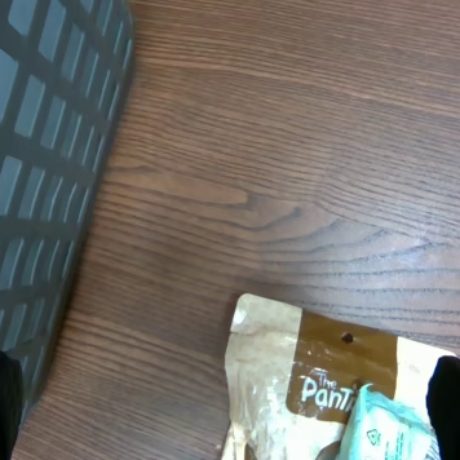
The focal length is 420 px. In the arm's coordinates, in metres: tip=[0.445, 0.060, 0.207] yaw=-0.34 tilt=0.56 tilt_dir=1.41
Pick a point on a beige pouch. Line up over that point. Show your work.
Beige pouch: at (303, 357)
Spot straight below the gripper: (250, 305)
Gap right in the image ~ 0.034 m
Gap up in the image ~ -0.031 m
Image right, in the arm's axes = (cos(yaw), sin(yaw)) = (cos(-0.34), sin(-0.34)) = (0.943, -0.333)
Image up, in the arm's axes = (-sin(yaw), cos(yaw)) = (0.333, 0.943)
Move = gap right * image right + gap up * image up = 0.034 * (0.943, -0.333) + (-0.031) * (0.333, 0.943) = (0.022, -0.041) m
New position = tip + move = (0.445, 0.060) + (0.022, -0.041) = (0.467, 0.019) m
Length of the move = sqrt(0.022**2 + (-0.041)**2) = 0.047 m
Already lined up (within 0.02 m)? 0.047 >= 0.02, so no
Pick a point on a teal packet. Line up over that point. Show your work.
Teal packet: at (389, 434)
Spot straight below the gripper: (250, 305)
Gap right in the image ~ 0.083 m
Gap up in the image ~ -0.072 m
Image right, in the arm's axes = (cos(yaw), sin(yaw)) = (cos(-0.34), sin(-0.34)) = (0.943, -0.333)
Image up, in the arm's axes = (-sin(yaw), cos(yaw)) = (0.333, 0.943)
Move = gap right * image right + gap up * image up = 0.083 * (0.943, -0.333) + (-0.072) * (0.333, 0.943) = (0.054, -0.096) m
New position = tip + move = (0.445, 0.060) + (0.054, -0.096) = (0.499, -0.036) m
Length of the move = sqrt(0.054**2 + (-0.096)**2) = 0.110 m
Already lined up (within 0.02 m)? 0.110 >= 0.02, so no
